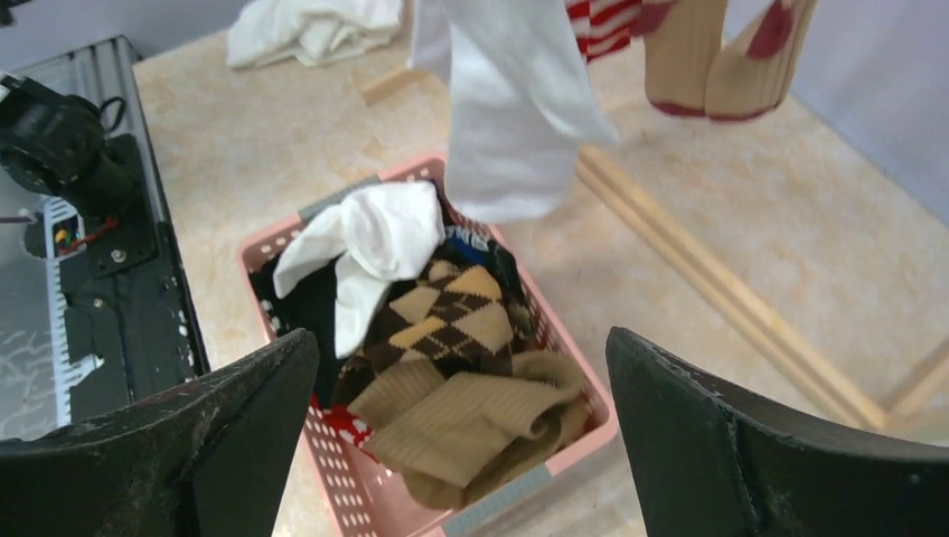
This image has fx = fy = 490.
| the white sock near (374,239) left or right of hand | Left |
